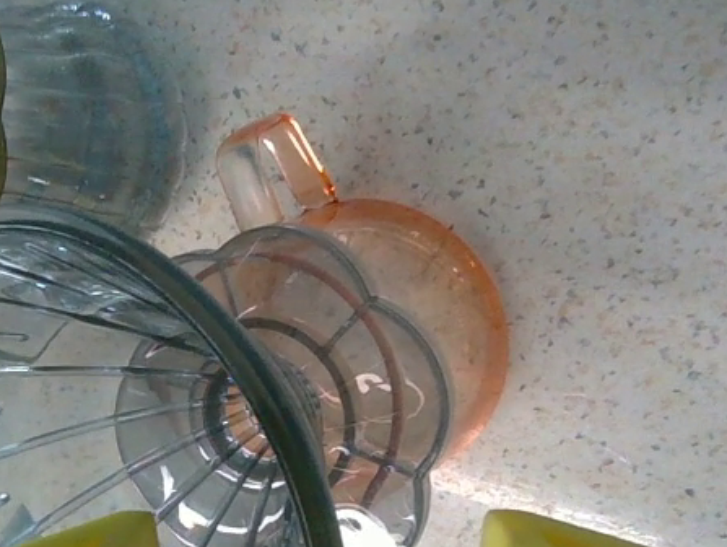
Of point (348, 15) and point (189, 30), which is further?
point (189, 30)

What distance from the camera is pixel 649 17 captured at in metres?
0.208

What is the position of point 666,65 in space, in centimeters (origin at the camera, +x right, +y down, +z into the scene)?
(9.3, -6.4, 20.8)

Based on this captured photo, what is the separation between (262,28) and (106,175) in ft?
0.275

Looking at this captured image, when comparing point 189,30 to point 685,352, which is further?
point 189,30

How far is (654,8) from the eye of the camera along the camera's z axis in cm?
20.7

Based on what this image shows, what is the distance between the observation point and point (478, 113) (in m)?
0.228

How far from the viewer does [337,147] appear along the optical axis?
0.246 meters

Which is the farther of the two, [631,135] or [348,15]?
[348,15]

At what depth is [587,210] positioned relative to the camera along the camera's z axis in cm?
21.9

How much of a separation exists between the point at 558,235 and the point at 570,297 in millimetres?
21

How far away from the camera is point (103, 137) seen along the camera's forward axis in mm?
226

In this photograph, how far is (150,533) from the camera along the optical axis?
8.5 centimetres

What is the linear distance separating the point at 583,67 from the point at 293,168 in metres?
0.100

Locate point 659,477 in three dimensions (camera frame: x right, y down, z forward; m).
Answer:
(0.099, 0.069, 0.219)

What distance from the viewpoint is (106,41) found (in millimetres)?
238

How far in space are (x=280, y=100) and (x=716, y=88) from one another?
0.148 metres
